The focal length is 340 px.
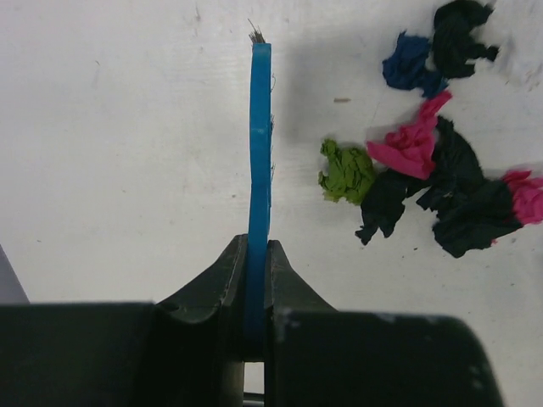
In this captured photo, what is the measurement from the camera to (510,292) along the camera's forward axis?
0.297 metres

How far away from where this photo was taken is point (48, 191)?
341 millimetres

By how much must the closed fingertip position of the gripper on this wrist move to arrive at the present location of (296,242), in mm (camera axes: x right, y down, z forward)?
(30, 16, 165)

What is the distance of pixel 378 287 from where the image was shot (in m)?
0.319

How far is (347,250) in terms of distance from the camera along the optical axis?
0.309 metres

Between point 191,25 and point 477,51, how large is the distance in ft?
0.659

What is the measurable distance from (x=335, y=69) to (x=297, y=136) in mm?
58

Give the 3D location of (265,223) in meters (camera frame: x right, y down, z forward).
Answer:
(-0.002, 0.006, 0.129)

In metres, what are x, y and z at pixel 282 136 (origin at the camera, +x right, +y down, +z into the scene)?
(0.010, -0.059, 0.275)

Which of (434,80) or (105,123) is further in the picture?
(105,123)

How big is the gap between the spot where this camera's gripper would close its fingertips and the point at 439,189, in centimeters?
15.7

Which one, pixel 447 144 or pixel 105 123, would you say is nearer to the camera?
pixel 447 144

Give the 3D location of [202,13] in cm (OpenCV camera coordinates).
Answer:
(-5.0, -14.4, 24.6)

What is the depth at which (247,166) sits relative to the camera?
29.2 cm

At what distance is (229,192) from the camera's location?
12.03 inches

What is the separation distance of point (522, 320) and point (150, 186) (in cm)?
37.0

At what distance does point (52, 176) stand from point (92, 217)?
5.6 centimetres

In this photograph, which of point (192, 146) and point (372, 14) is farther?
point (192, 146)

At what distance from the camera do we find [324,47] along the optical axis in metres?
0.242

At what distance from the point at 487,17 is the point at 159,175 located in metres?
0.275

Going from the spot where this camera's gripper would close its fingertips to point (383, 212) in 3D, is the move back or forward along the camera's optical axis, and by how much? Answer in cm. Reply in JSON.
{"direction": "forward", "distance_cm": 10.1}

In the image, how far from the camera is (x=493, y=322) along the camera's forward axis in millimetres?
313

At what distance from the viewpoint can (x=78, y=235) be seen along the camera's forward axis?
0.359 meters

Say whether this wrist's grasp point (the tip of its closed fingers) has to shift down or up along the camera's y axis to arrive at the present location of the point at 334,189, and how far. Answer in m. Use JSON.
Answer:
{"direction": "up", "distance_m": 0.031}

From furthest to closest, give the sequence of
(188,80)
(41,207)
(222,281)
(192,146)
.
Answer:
(41,207), (192,146), (188,80), (222,281)

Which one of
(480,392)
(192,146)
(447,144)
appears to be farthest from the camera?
(192,146)

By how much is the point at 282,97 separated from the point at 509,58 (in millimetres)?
159
